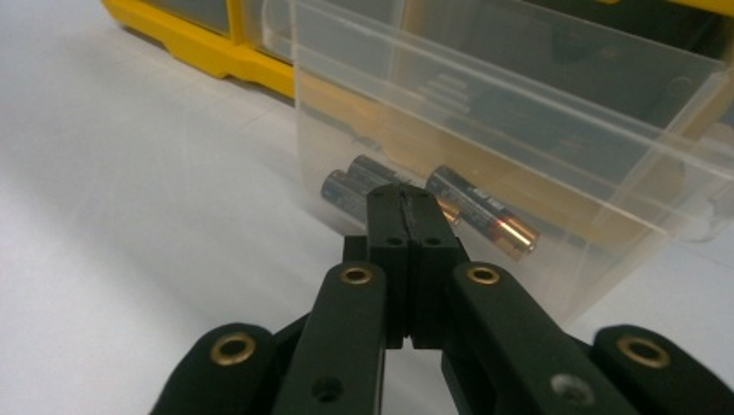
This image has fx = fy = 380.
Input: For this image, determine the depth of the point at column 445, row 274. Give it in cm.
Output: Roughly 7.9 cm from the viewpoint.
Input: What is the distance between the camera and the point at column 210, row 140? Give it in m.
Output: It's 0.215 m away.
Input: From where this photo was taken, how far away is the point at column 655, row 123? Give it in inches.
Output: It's roughly 5.5 in from the lens.
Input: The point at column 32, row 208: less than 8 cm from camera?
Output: no
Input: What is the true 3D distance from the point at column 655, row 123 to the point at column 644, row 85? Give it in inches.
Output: It comes to 0.6 in.
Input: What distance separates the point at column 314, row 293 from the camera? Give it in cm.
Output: It's 15.4 cm away.
